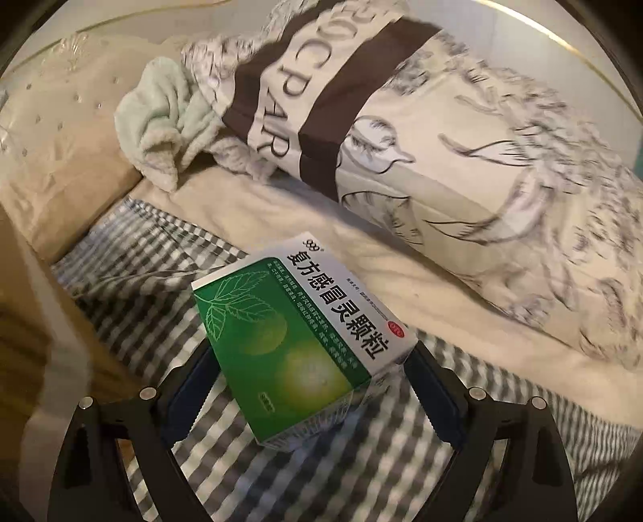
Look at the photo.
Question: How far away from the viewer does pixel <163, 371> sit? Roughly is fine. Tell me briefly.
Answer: Somewhere near 16cm.

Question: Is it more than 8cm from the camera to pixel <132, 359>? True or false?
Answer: True.

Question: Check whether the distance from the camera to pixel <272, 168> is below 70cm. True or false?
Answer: True.

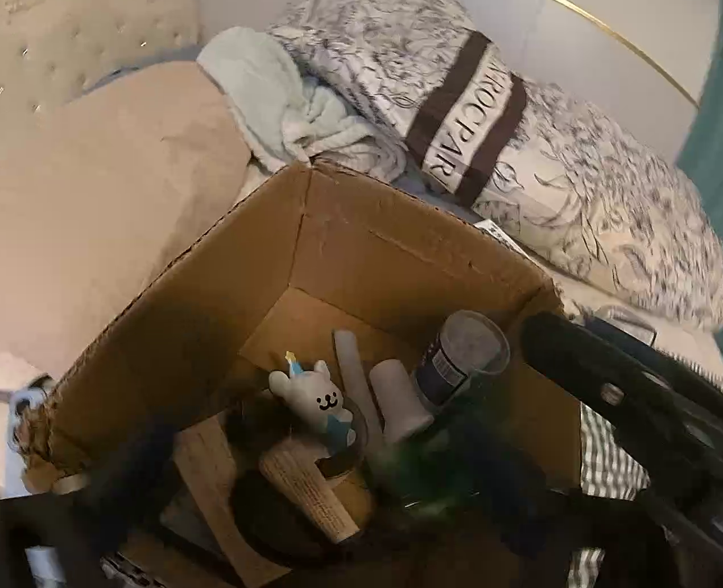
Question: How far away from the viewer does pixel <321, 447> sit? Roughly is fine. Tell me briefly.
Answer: Somewhere near 22cm.

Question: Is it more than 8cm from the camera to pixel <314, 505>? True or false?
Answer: True.

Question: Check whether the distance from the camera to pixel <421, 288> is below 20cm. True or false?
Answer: False.

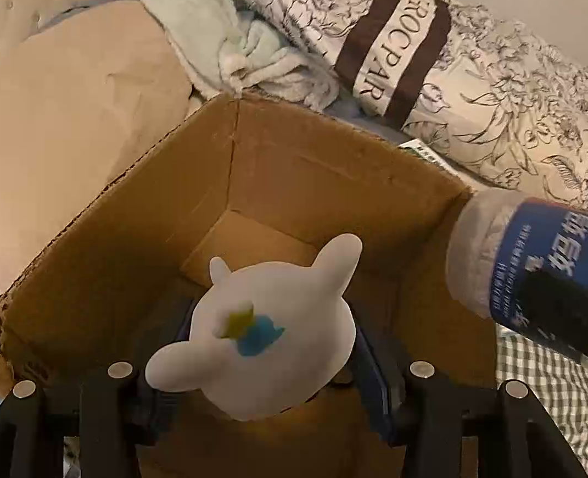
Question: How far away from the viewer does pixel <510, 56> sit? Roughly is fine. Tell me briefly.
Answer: Somewhere near 47cm.

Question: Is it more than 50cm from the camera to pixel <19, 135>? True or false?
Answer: False.

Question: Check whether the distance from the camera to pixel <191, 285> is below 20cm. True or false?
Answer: False.

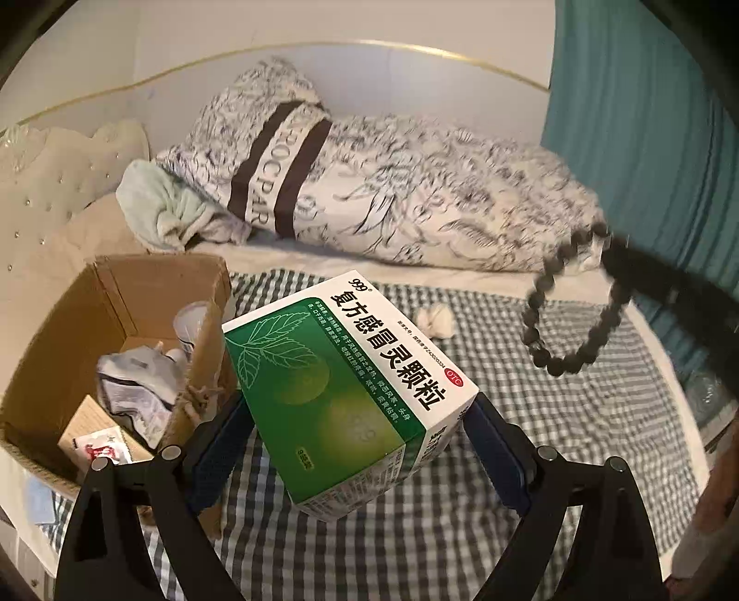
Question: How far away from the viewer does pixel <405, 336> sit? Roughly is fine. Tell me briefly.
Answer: Somewhere near 12cm.

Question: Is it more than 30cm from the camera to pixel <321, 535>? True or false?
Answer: False.

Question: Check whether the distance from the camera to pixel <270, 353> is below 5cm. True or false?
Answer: False.

